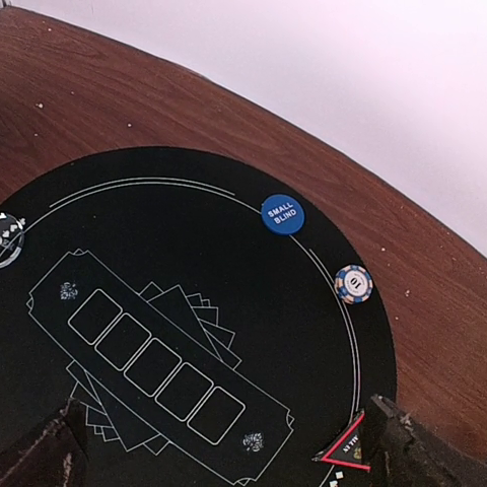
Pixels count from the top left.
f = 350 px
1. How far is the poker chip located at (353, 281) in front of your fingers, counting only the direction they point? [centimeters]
22.7 cm or so.
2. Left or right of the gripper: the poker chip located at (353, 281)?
Going by the photo, right.
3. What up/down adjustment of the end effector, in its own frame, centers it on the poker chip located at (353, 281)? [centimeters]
Move the gripper 8.5 cm down.
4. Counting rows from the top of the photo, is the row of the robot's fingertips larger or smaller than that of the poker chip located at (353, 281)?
The row number is larger for the robot's fingertips.
